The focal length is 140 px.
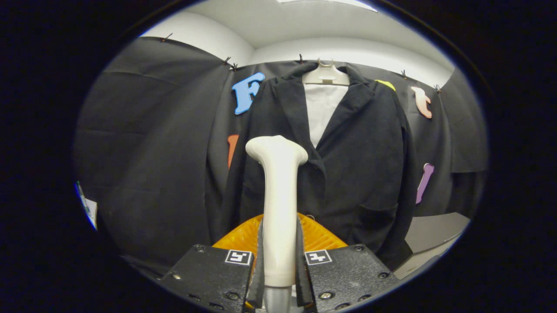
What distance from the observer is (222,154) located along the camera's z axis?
32.00 inches

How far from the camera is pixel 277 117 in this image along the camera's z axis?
12.06 inches

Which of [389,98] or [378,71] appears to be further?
[378,71]

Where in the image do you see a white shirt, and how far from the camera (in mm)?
[321, 111], 289 mm

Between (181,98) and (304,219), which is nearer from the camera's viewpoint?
(304,219)

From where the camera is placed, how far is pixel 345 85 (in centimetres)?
28.6

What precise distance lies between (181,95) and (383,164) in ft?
3.197

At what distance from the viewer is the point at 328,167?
0.257 meters

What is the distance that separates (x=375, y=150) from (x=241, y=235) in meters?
0.281

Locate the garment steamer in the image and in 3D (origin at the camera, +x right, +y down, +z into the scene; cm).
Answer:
(278,204), at (-0.3, 4.6, 11.5)

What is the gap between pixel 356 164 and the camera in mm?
245

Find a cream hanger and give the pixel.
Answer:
[325, 76]

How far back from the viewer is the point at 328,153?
10.40 inches

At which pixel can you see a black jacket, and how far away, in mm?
(357, 165), 245 mm

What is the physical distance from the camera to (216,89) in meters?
0.799

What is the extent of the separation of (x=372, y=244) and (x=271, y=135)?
13.97 inches

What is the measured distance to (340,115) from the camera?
0.262m

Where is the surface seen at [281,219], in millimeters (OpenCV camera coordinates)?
(-1, 57, 104)

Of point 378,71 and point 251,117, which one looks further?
point 378,71

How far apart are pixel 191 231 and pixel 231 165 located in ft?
2.212

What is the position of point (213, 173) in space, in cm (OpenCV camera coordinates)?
(-42.0, 10.4, 78.3)
